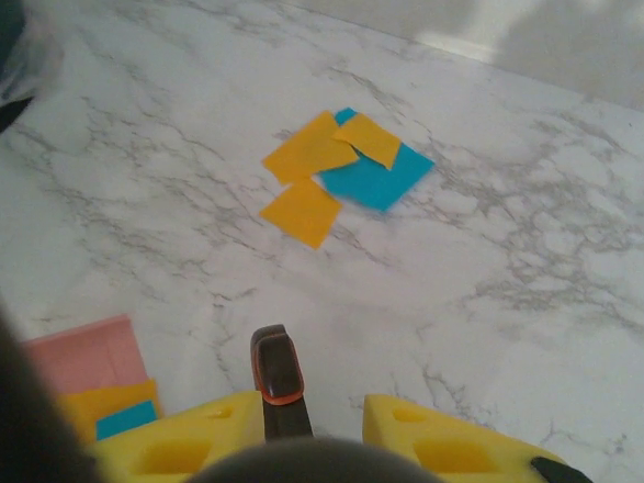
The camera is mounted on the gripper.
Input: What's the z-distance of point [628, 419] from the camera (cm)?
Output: 30.3
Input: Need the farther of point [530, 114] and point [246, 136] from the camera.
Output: point [530, 114]
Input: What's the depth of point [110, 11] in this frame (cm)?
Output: 38.4
